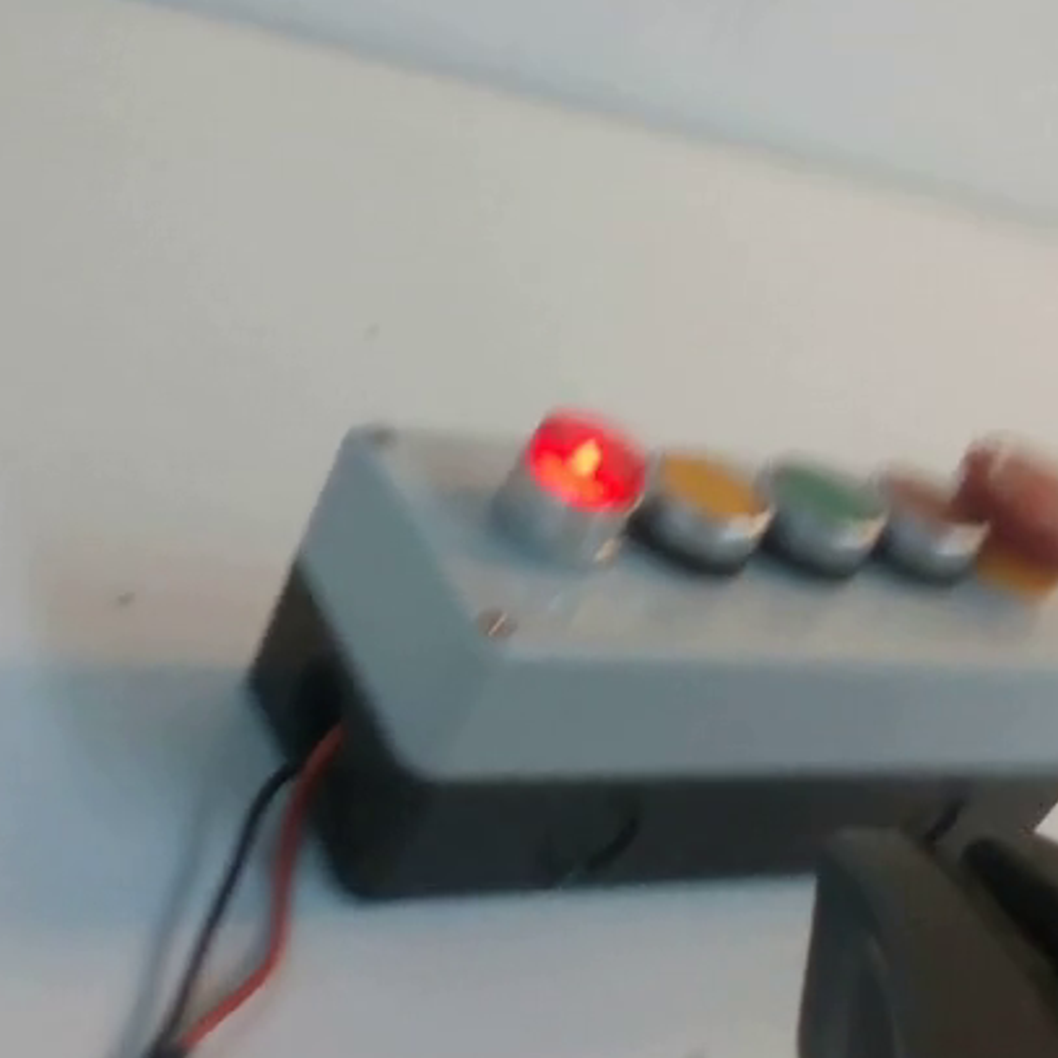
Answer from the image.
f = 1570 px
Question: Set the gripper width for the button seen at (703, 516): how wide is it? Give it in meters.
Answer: about 0.025 m

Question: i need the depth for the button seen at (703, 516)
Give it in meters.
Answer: about 0.319 m

